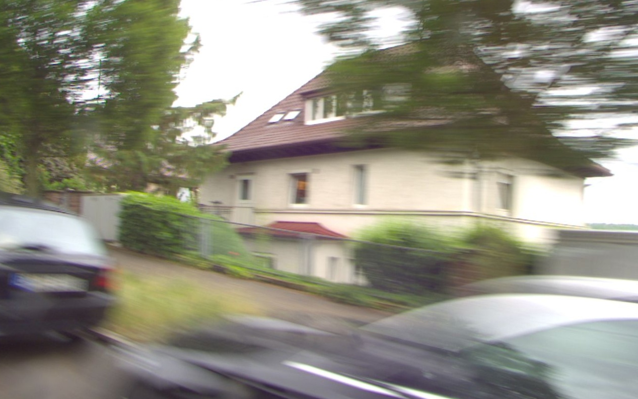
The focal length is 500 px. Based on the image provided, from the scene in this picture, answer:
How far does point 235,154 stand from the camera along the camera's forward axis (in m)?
19.2

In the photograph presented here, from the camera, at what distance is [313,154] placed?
56.2 ft

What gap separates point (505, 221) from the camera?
13.9 ft

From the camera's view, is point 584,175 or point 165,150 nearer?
point 584,175

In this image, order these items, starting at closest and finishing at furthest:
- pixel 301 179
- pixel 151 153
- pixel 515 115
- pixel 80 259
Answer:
pixel 515 115, pixel 80 259, pixel 151 153, pixel 301 179

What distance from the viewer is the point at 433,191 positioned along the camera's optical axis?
1364 cm

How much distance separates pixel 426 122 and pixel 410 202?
8.67 metres

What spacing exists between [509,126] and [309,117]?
15291 mm

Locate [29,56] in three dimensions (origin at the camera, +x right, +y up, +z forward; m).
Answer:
(-4.24, 2.02, 7.56)

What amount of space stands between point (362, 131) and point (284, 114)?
16587 millimetres

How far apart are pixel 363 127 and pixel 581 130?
6.34 ft

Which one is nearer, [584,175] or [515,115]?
[515,115]

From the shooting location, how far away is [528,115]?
417 centimetres

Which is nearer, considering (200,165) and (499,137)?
(499,137)

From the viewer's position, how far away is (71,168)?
25.2 m

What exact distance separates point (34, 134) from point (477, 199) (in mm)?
10156

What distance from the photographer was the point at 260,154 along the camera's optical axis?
61.7ft

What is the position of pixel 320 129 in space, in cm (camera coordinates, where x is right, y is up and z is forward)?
(6, 236, 1768)

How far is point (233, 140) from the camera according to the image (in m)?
22.1

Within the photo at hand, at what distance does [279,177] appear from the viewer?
18.5m

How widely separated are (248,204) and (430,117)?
14968 mm

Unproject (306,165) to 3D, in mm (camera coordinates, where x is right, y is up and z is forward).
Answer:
(-420, 1113, 17424)

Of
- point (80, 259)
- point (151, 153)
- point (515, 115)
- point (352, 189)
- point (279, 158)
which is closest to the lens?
point (515, 115)
